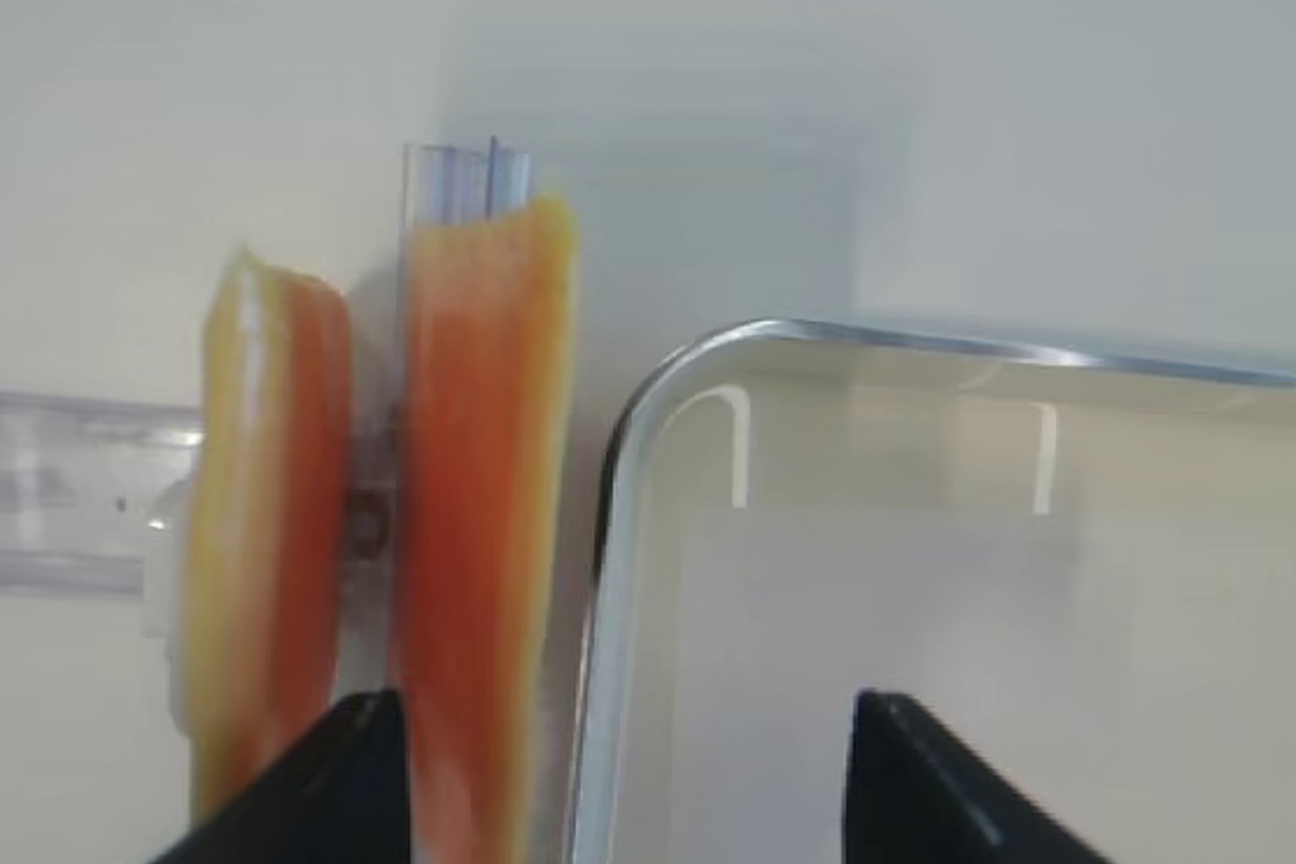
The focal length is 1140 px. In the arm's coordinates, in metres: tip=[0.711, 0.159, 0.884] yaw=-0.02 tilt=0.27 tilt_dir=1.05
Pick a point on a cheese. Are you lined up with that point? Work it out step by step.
Cheese: pixel (486, 553)
Spot straight below the gripper: (557, 555)
Gap right in the image ~ -0.014 m
Gap up in the image ~ 0.020 m
Image right, in the arm's axes = (cos(yaw), sin(yaw)) = (cos(-0.02), sin(-0.02)) = (1.000, -0.020)
Image up, in the arm's axes = (-sin(yaw), cos(yaw)) = (0.020, 1.000)
Move = gap right * image right + gap up * image up = -0.014 * (1.000, -0.020) + 0.020 * (0.020, 1.000) = (-0.014, 0.020) m
Target = tip + move = (0.711, 0.159) + (-0.014, 0.020) = (0.697, 0.179) m
Length of the move = sqrt((-0.014)**2 + 0.020**2) = 0.024 m
Lined up (within 0.02 m)? 0.024 >= 0.02, so no
